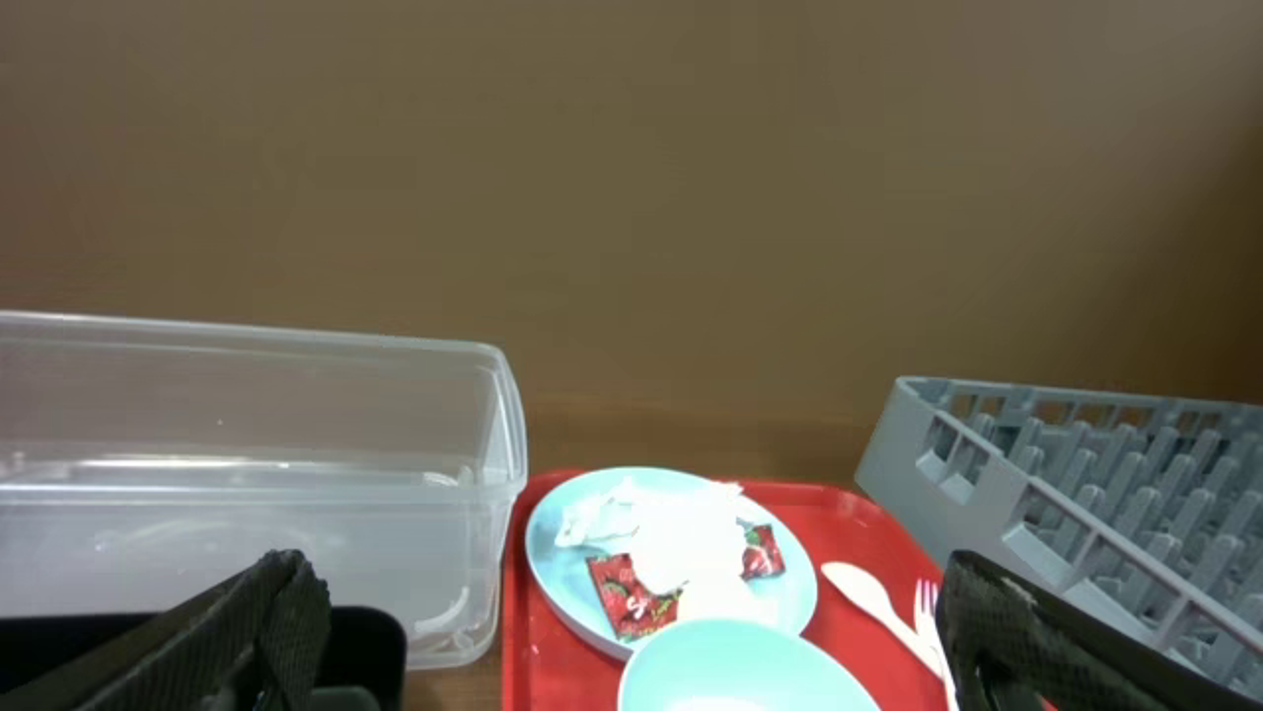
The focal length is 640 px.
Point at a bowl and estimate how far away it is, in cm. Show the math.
Location: (713, 664)
Edges: (628, 665), (839, 665)
Size in the image = 839 - 628 = 211 px
Physical size: about 10.0 cm
Depth = focal length * physical size / size in the image = 640 * 10.0 / 211 = 30.3 cm
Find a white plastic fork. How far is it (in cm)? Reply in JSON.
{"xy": [922, 603], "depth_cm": 41.6}
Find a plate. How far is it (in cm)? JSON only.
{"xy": [559, 563], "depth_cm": 38.9}
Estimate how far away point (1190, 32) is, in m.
0.620
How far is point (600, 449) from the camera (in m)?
0.556
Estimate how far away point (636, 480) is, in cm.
47.8
